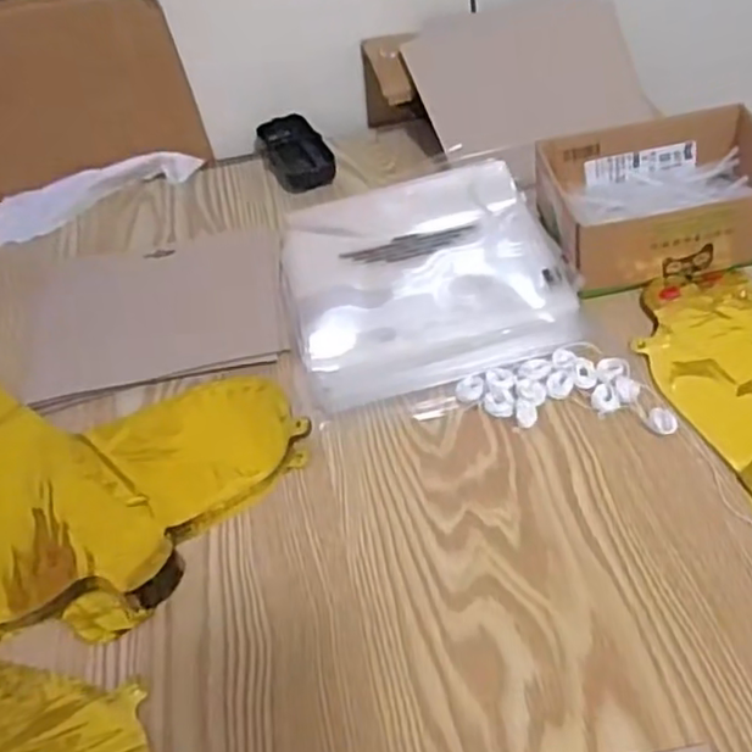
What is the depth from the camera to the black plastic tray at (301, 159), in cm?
75.8
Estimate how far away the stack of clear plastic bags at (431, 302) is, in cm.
64.3
